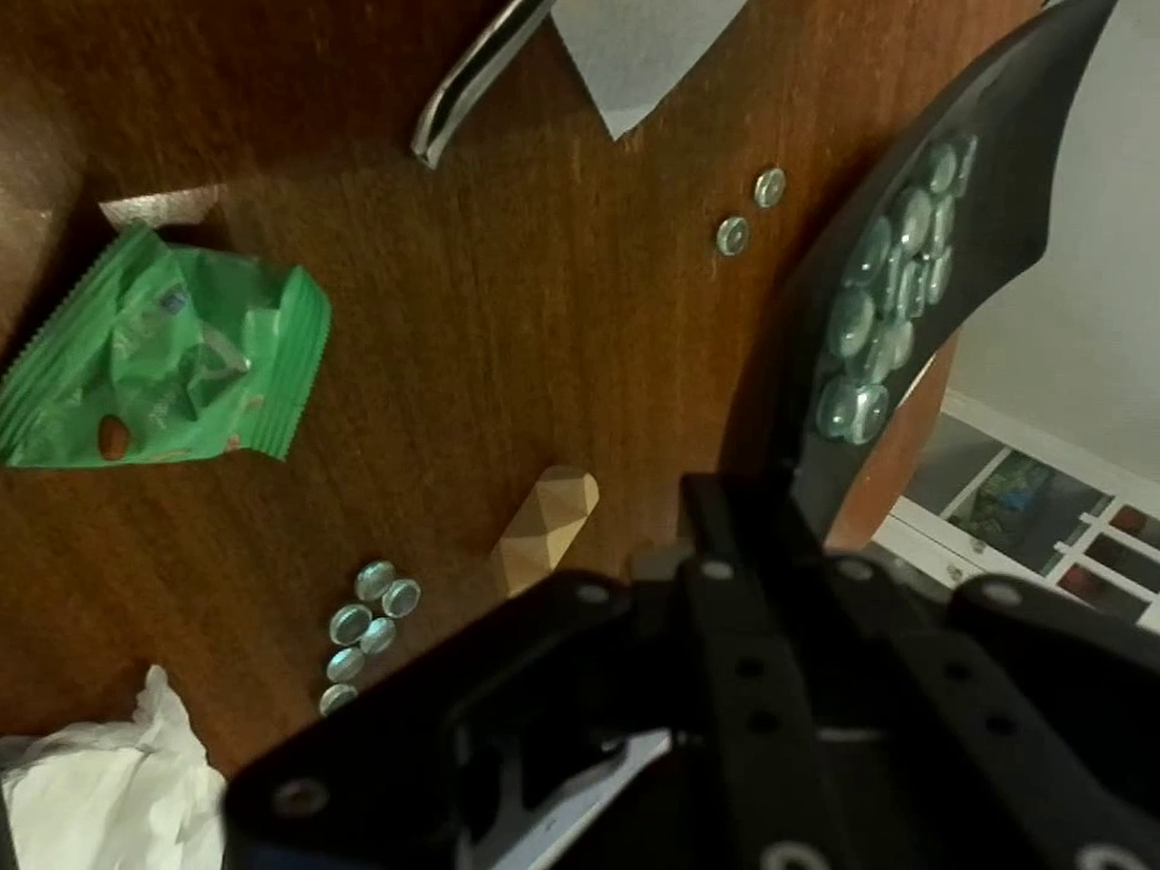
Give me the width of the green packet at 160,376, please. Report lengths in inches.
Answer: Looks like 3.3 inches.
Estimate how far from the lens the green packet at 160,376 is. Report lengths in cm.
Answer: It's about 26.0 centimeters away.
